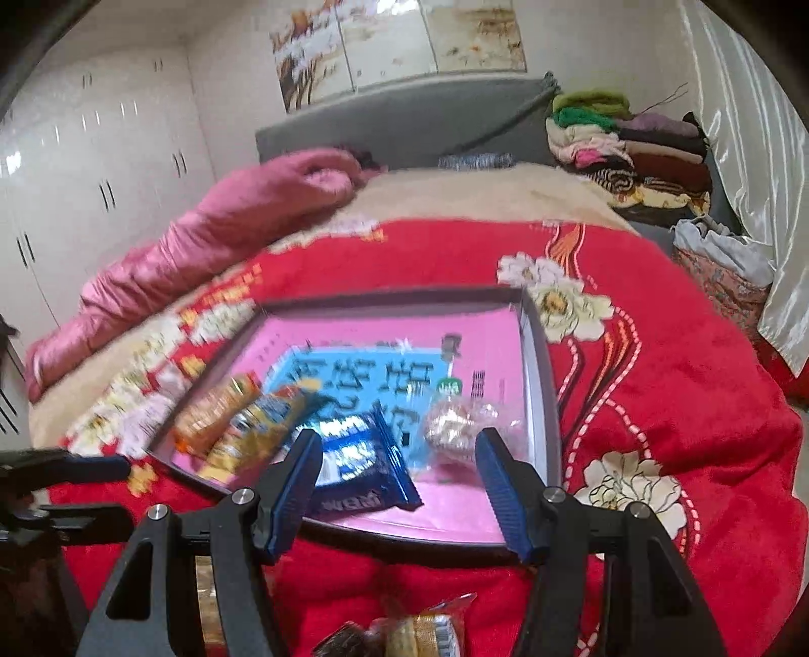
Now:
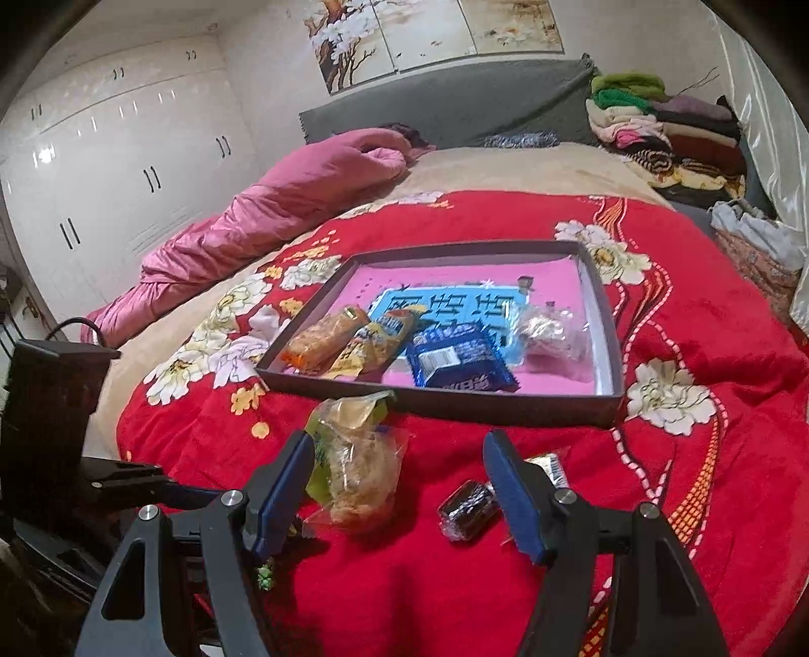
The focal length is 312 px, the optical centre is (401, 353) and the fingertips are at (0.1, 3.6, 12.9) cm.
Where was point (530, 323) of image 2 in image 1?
[437, 423]
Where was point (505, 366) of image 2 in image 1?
[406, 473]
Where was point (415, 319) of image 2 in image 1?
[307, 399]
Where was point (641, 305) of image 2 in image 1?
[600, 374]
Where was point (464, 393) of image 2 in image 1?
[341, 523]
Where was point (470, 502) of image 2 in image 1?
[344, 651]
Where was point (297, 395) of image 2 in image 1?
[183, 486]
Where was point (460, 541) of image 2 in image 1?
out of view
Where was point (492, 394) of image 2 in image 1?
[375, 529]
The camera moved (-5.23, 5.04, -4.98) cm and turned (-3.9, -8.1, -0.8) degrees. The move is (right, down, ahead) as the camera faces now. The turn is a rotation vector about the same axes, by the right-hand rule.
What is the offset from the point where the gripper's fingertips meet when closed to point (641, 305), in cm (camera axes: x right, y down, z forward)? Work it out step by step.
Same point in image 1: (600, 374)
Lens distortion: too large to triangulate
Depth by eye ~ 21.5 cm
Right of the camera ~ 21.6 cm
Down from the camera ~ -4.3 cm
Offset = (right, down, depth) - fingertips = (21.6, -4.3, 21.5) - (0.1, 3.6, 12.9) = (21.5, -7.9, 8.6) cm
Is that point where the fingertips would close? no
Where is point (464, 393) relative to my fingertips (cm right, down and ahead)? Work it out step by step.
Same point in image 1: (341, 523)
Lens distortion: too large to triangulate
Depth by eye ~ 18.9 cm
Right of the camera ~ 4.0 cm
Down from the camera ~ 2.5 cm
Offset = (right, down, depth) - fingertips = (4.0, 2.5, 18.9) - (0.1, 3.6, 12.9) = (3.9, -1.1, 6.0) cm
Is that point where the fingertips would close? no
